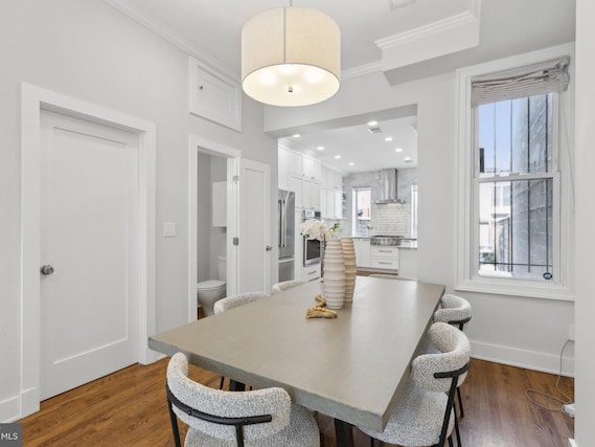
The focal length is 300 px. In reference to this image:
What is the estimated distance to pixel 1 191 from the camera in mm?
1680

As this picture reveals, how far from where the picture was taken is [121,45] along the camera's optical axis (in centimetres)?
229

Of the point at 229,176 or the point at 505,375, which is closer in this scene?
the point at 505,375

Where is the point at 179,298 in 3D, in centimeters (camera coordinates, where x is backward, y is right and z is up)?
(-278, -110, -70)

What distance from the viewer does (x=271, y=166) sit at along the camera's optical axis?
3.99 m

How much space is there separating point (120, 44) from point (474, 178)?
3.14 meters

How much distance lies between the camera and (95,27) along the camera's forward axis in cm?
212

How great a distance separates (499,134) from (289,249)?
10.0 feet

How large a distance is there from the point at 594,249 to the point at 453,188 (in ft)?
5.56

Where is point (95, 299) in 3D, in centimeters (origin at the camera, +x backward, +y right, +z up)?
(-224, -153, -58)

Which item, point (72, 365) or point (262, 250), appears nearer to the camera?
point (72, 365)

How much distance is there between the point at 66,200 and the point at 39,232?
0.98 ft

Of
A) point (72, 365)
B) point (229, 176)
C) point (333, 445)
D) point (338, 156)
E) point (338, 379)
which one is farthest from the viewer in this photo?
point (338, 156)

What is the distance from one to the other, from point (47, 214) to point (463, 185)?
3246 millimetres

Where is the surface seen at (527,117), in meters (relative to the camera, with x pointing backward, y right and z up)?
(-2.75, 1.99, 0.92)

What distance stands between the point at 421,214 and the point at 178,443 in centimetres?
265

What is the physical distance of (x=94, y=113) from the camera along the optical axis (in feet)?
6.89

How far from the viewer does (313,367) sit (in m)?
0.96

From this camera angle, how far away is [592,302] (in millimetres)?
1220

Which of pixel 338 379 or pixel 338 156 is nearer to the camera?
pixel 338 379

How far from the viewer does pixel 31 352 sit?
1.79 meters

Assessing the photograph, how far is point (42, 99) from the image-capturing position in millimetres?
1828

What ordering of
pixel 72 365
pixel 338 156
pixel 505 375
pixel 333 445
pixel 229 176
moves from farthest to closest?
1. pixel 338 156
2. pixel 229 176
3. pixel 505 375
4. pixel 72 365
5. pixel 333 445
